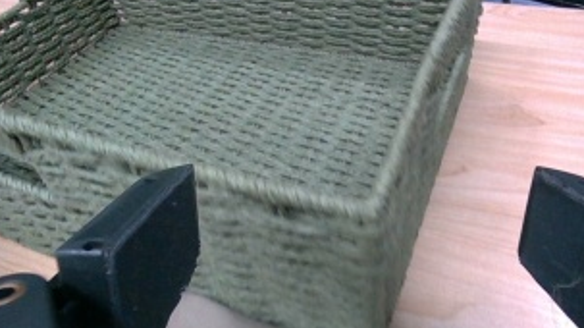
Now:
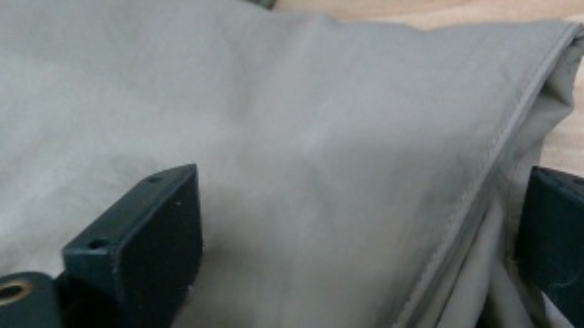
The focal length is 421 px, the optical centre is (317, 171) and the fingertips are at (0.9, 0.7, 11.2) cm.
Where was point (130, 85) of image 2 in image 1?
out of view
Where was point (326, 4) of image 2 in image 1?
out of view
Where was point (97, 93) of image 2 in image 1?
out of view
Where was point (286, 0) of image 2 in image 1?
[399, 315]
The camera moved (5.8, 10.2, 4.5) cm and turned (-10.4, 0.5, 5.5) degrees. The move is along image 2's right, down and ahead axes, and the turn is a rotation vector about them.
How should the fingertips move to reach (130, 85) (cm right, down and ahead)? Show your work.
Same point in image 1: out of view, so can't triangulate
Depth ≈ 12.3 cm
Right of the camera = (x - centre x) × depth / focal length = (130 - 317) × 12.3 / 421 = -5.5 cm
Down from the camera = (y - centre y) × depth / focal length = (85 - 171) × 12.3 / 421 = -2.5 cm
Offset = (right, down, depth) - fingertips = (-5.5, -2.5, 12.3) - (0.9, 0.7, 11.2) = (-6.4, -3.2, 1.1) cm
Between the fingers? no
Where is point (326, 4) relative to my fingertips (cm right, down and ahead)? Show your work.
Same point in image 1: out of view, so can't triangulate
Depth ≈ 17.2 cm
Right of the camera = (x - centre x) × depth / focal length = (326 - 317) × 17.2 / 421 = 0.4 cm
Down from the camera = (y - centre y) × depth / focal length = (4 - 171) × 17.2 / 421 = -6.8 cm
Offset = (right, down, depth) - fingertips = (0.4, -6.8, 17.2) - (0.9, 0.7, 11.2) = (-0.5, -7.5, 6.0) cm
Between the fingers? no
